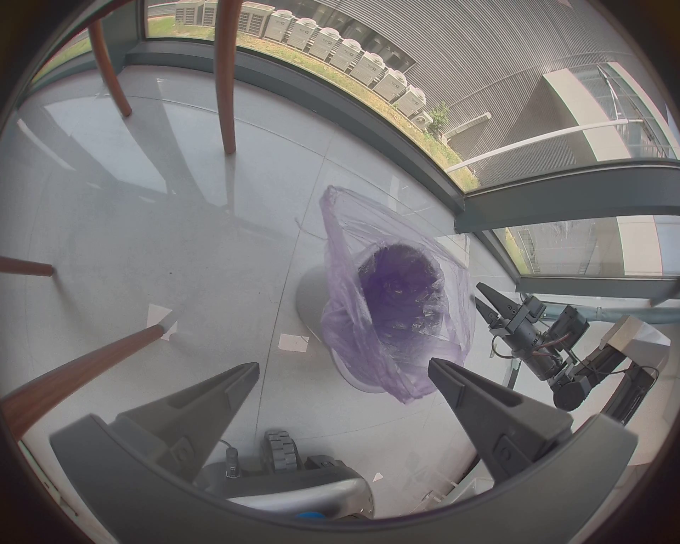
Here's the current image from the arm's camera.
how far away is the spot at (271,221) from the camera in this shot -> Roughly 388 millimetres
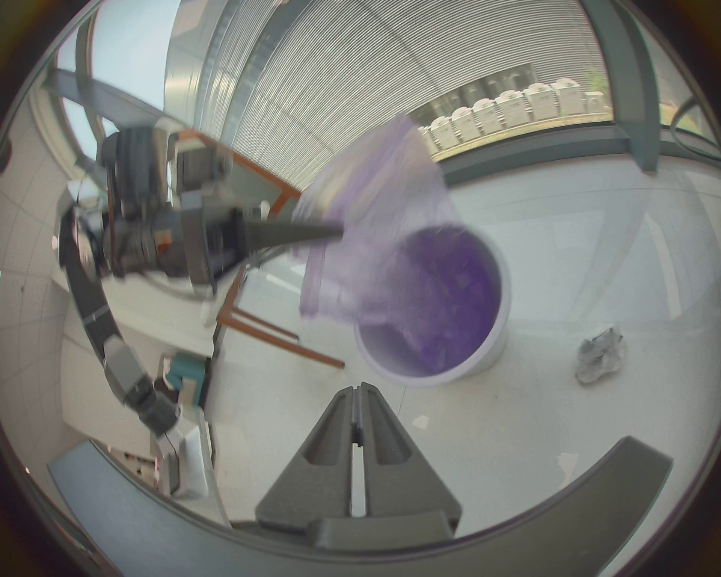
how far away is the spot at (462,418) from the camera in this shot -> Roughly 320 millimetres
